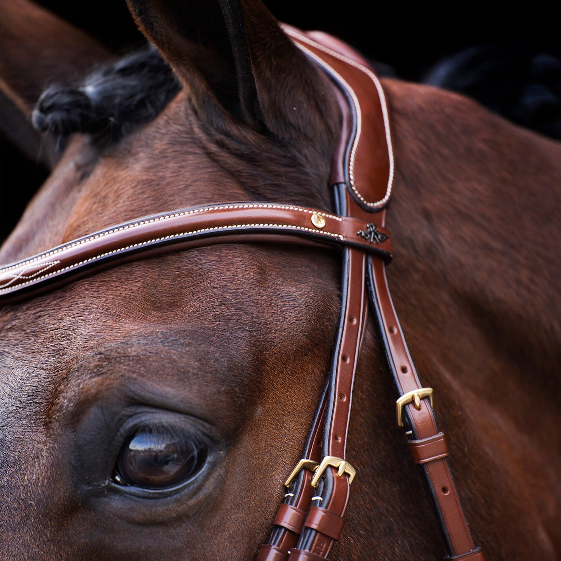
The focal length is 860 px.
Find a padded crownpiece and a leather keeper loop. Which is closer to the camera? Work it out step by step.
Padded crownpiece: at (358, 119), depth ≈ 57.1 cm
Leather keeper loop: at (428, 448), depth ≈ 50.9 cm
Compare the depths: 50.9 < 57.1
Answer: leather keeper loop
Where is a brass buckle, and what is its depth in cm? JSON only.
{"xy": [334, 464], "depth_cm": 48.6}
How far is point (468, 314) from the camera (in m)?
0.588
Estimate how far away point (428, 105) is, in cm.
64.1
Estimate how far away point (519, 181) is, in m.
0.632
